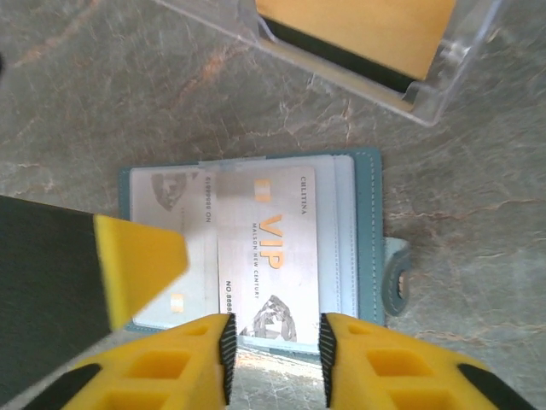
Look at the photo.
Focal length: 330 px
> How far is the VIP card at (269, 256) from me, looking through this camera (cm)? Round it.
17 cm from the camera.
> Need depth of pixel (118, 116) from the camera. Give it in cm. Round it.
I'd say 22 cm.
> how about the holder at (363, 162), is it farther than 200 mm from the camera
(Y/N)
N
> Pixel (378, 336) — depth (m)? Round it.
I'd estimate 0.07 m.
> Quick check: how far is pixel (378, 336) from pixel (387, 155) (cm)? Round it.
Approximately 10 cm.
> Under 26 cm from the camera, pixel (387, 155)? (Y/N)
Y
